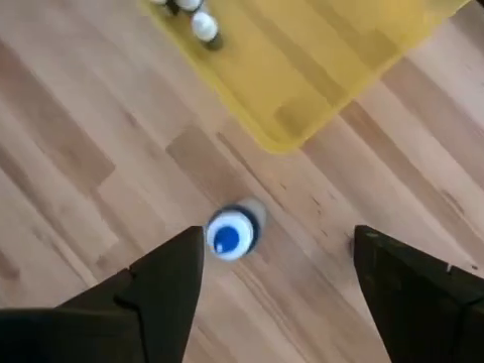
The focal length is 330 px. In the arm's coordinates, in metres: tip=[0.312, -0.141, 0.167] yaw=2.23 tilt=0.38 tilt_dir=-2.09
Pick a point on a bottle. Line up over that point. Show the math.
Bottle: at (238, 222)
Where the gripper would land: (292, 201)
Gap right in the image ~ -0.031 m
Gap up in the image ~ -0.007 m
Image right, in the arm's axes = (cos(yaw), sin(yaw)) = (cos(2.23), sin(2.23)) = (-0.612, 0.790)
Image up, in the arm's axes = (-sin(yaw), cos(yaw)) = (-0.790, -0.612)
Move = gap right * image right + gap up * image up = -0.031 * (-0.612, 0.790) + (-0.007) * (-0.790, -0.612) = (0.025, -0.020) m
Goal = tip + move = (0.312, -0.141) + (0.025, -0.020) = (0.337, -0.161) m
Distance to move = sqrt(0.025**2 + (-0.020)**2) = 0.032 m
Lined up to begin with (within 0.02 m)? 0.032 >= 0.02, so no
